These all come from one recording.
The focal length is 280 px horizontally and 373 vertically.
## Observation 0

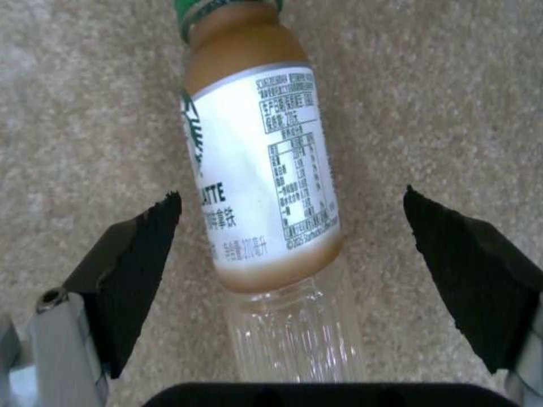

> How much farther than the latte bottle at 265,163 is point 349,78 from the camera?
It's 47 millimeters farther away.
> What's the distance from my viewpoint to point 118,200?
Approximately 137 millimeters.
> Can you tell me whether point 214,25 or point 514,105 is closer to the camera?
Point 214,25 sits closer.
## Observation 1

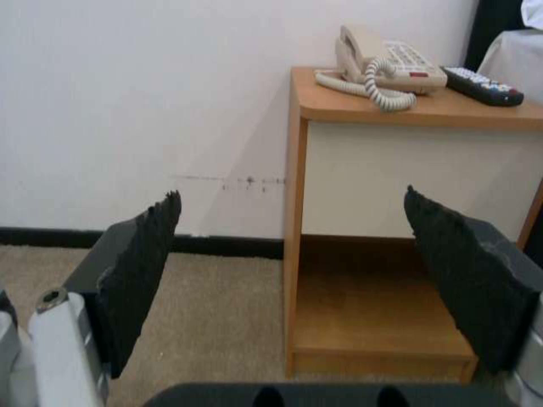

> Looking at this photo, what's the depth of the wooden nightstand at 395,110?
399 millimeters or so.
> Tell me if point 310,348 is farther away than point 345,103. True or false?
true
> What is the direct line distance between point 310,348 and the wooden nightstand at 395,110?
About 408 millimeters, straight-line.
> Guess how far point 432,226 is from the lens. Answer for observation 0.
About 104 millimeters.
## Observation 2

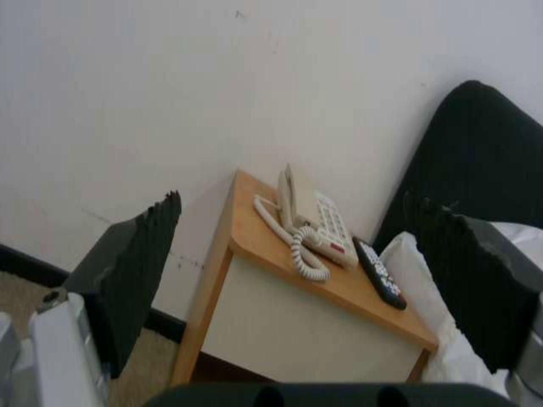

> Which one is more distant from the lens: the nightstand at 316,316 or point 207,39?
I'd go with point 207,39.
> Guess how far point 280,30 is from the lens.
Somewhere near 648 millimeters.
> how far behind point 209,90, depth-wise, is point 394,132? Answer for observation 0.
Looks like 51 millimeters.
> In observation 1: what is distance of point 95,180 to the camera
I'd estimate 805 millimeters.
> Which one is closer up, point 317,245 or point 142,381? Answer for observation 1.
Looks like point 142,381.
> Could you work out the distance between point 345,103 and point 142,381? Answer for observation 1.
Around 582 millimeters, point to point.
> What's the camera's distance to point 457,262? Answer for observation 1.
Close to 94 millimeters.
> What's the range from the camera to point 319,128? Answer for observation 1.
418 millimeters from the camera.
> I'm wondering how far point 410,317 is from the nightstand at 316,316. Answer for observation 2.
I get 202 millimeters.
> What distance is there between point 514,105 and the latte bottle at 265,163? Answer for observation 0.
Best guess: 148 millimeters.
